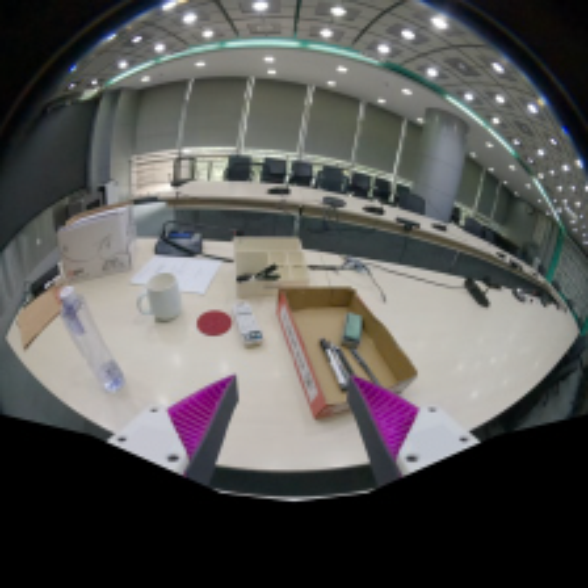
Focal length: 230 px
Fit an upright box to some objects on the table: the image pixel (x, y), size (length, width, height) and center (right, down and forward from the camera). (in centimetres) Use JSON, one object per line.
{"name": "white power strip", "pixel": [250, 332], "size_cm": [14.5, 5.0, 2.9], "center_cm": [-11.8, 7.4, 55.4]}

